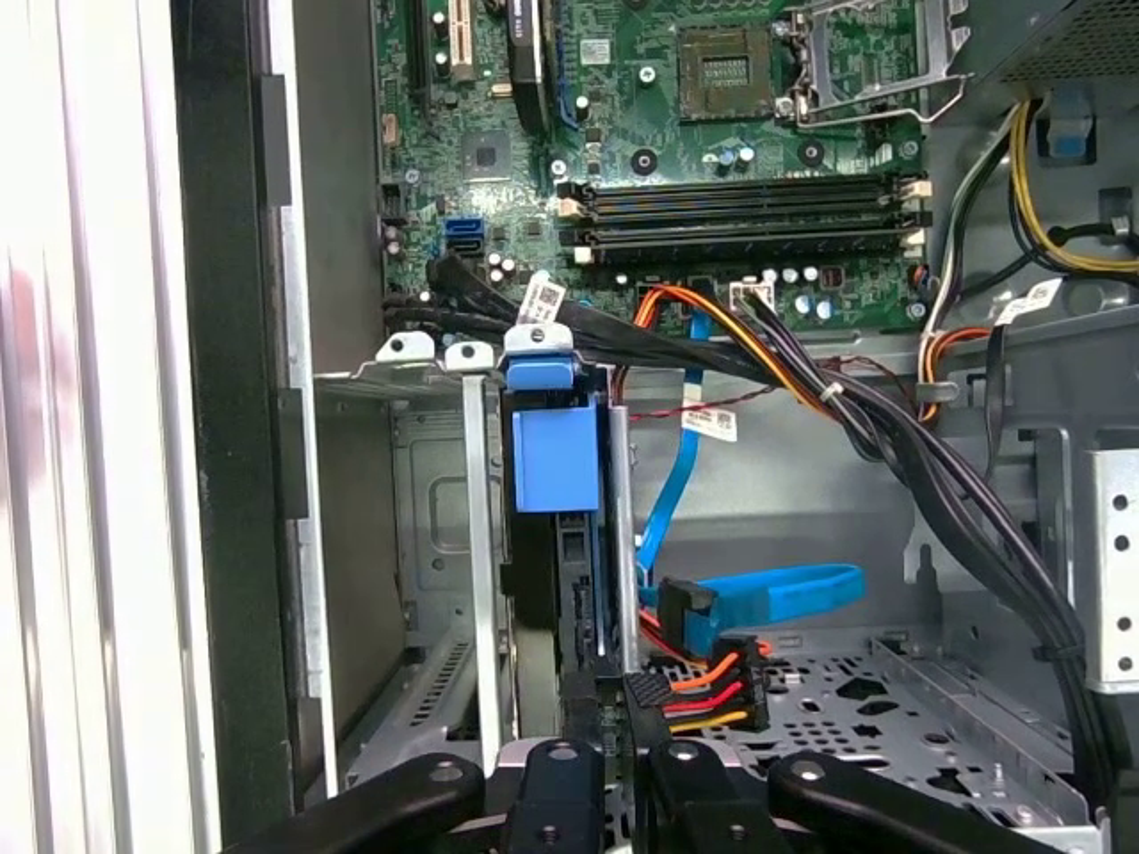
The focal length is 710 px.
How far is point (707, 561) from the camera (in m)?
0.338
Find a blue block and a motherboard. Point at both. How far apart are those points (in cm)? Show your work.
Blue block: pixel (556, 440), depth ~ 18.0 cm
Motherboard: pixel (614, 146), depth ~ 31.9 cm
Offset across the image ~ 13.4 cm
Depth offset = 31.9 - 18.0 = 13.9 cm
Distance = sqrt(offset across the image**2 + depth offset**2) = sqrt(13.4**2 + 13.9**2) = 19.3 cm
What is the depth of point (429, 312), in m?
0.271
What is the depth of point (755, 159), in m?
0.317
